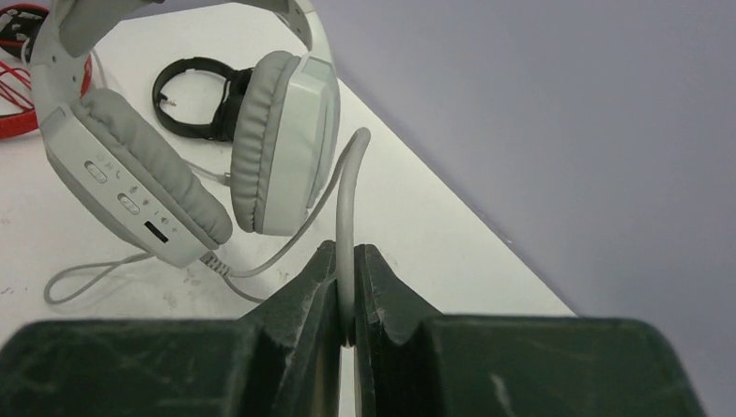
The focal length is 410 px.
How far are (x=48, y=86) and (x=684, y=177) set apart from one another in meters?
0.625

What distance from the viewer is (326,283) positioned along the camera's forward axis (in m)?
0.102

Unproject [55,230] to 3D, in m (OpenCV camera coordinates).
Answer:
(-0.352, 0.025, 0.445)

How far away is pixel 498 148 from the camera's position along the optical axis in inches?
25.28

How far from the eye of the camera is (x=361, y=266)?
0.113 meters

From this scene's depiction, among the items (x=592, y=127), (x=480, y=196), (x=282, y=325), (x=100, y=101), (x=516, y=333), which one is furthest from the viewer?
(x=480, y=196)

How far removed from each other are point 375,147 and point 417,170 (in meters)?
0.085

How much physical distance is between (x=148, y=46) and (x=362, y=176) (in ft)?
1.344

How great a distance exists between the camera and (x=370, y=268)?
0.368 feet

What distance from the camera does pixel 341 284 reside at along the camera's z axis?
11.0cm

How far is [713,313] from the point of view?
0.543m

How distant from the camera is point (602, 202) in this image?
1.883 ft

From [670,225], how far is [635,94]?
0.582ft

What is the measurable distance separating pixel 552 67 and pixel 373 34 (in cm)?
30.8

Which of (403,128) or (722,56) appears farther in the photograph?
(403,128)

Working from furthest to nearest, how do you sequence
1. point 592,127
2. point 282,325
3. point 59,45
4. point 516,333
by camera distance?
point 592,127, point 59,45, point 282,325, point 516,333

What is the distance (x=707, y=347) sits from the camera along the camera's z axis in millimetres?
570

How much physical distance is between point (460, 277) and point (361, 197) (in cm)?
19.5

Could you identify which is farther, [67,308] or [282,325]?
[67,308]

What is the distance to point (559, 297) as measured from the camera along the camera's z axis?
0.690 meters

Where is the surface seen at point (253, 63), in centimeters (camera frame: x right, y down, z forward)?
(-20.6, -25.9, 71.8)

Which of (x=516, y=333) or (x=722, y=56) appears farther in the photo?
(x=722, y=56)

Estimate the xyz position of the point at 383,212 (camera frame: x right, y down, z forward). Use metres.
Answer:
(0.024, 0.007, 0.642)
